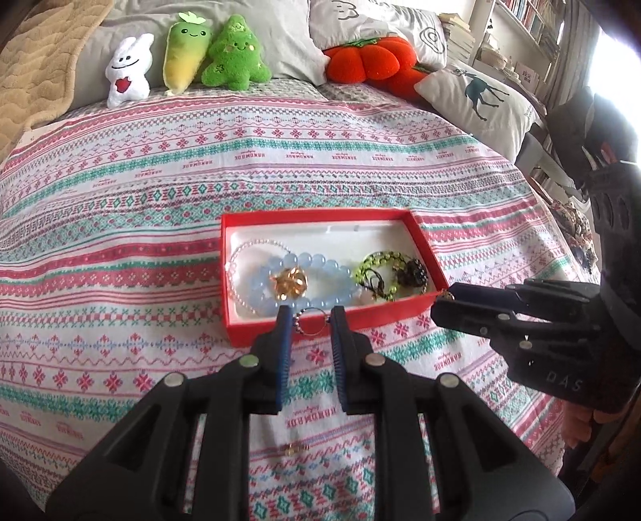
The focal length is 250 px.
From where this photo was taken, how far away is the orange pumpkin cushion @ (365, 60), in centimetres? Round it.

56 centimetres

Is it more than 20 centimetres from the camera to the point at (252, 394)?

No

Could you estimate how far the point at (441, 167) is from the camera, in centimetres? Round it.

39 centimetres

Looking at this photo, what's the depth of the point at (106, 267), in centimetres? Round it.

18 centimetres

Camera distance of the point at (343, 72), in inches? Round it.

24 inches

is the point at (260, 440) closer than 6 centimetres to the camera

No

